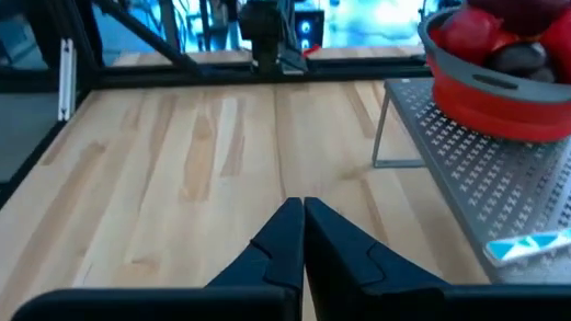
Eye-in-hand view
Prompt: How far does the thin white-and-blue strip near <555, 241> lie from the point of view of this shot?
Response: 9.5 inches.

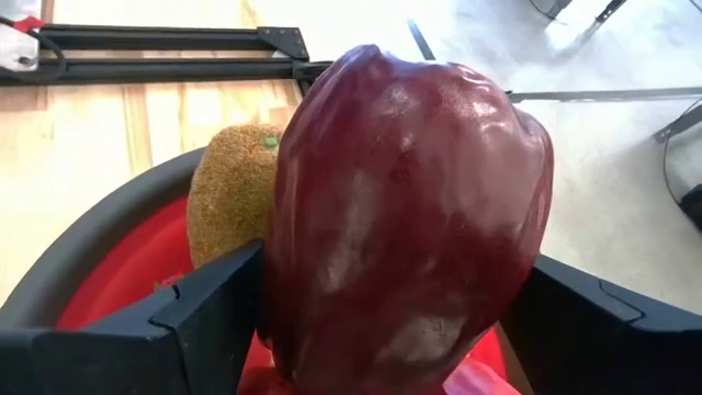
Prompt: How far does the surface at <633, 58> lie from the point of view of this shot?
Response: 110.3 inches.

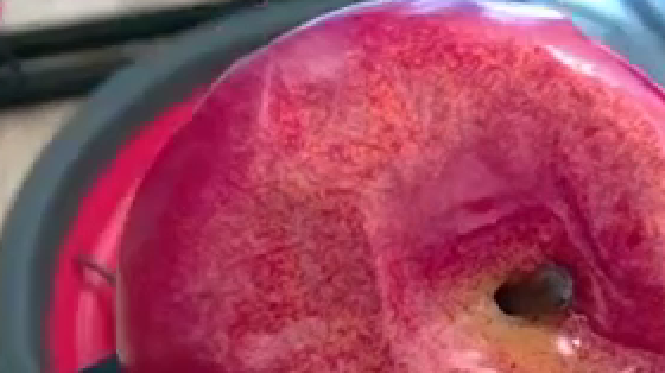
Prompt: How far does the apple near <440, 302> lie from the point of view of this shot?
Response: 3.1 inches.

